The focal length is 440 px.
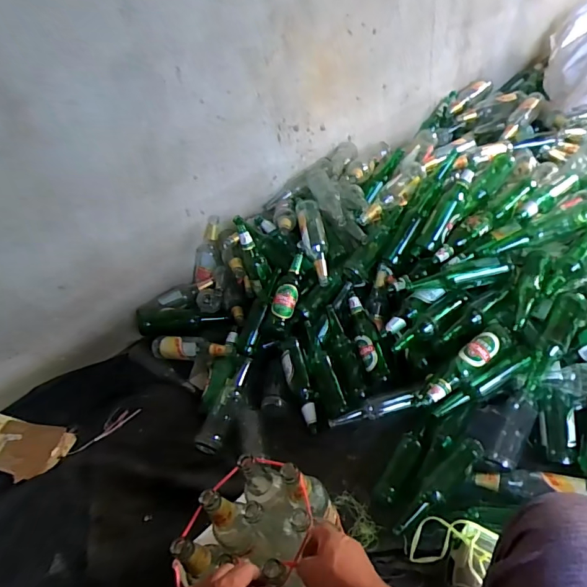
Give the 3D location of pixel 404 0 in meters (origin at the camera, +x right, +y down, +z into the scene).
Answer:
(0.339, -0.885, 1.381)

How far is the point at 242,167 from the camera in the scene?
1341 mm

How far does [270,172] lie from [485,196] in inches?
24.99

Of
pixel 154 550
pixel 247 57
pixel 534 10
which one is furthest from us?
pixel 534 10

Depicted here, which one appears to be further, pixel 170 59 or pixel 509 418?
pixel 170 59

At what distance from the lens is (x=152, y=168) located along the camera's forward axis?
1190 millimetres

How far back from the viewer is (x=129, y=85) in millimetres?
1079

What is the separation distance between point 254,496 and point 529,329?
0.760 m

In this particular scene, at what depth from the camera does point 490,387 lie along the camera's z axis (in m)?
0.962

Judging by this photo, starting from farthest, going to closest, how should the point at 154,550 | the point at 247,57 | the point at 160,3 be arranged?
the point at 247,57, the point at 160,3, the point at 154,550

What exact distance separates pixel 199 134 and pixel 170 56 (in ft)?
0.622

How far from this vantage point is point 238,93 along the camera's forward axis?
4.082ft

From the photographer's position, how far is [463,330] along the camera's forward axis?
101.1 centimetres

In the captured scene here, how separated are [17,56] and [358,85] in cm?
91.5

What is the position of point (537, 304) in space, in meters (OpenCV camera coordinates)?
(0.570, 0.025, 1.003)

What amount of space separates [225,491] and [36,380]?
664 millimetres

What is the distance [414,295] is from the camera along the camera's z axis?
1.093 m

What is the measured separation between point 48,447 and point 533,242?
1.274 m

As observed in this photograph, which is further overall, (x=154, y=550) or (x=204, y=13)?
(x=204, y=13)

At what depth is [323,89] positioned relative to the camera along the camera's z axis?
1.370m

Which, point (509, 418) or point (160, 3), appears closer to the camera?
point (509, 418)

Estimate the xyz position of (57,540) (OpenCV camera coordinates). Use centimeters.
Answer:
(-48.4, 50.9, 91.4)

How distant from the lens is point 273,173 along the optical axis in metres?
1.405
